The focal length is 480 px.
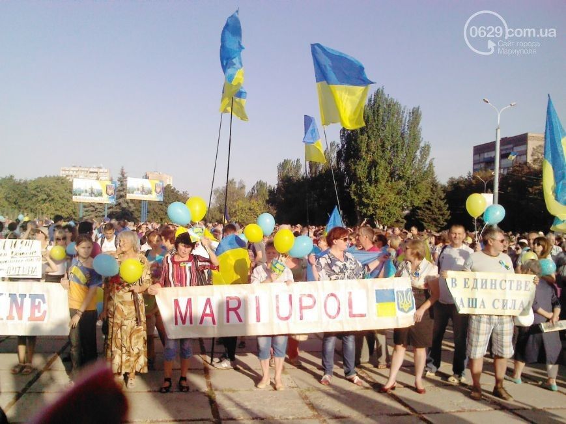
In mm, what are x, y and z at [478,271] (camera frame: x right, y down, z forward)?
(2227, 676, 5461)

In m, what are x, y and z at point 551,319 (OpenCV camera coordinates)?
(3.15, 1.26, 5.63)

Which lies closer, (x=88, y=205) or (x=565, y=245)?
(x=565, y=245)

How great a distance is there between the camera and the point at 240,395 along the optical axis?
202 inches

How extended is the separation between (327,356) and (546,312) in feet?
8.68

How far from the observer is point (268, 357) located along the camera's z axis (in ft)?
17.9

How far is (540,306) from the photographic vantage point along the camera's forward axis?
5.70m

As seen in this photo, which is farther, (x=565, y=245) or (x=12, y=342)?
(x=565, y=245)

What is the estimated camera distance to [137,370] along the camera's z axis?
5148 mm

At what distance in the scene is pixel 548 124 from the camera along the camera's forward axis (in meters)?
8.41

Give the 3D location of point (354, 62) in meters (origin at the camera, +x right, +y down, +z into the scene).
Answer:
(1.33, -2.77, 8.90)

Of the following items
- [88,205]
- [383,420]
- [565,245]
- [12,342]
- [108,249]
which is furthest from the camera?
[88,205]

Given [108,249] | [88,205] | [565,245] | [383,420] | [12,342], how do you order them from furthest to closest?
[88,205] > [108,249] > [565,245] > [12,342] > [383,420]

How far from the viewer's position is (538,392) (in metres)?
5.48

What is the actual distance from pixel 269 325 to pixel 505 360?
2.63 meters

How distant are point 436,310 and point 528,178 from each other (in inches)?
1740

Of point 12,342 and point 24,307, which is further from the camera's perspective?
point 12,342

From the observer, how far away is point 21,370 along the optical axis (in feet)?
18.4

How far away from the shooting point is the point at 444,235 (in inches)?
316

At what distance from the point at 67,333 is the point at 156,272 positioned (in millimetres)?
1308

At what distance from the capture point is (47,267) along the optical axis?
6688mm

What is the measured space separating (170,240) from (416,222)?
43.5 meters

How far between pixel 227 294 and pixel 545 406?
11.8ft
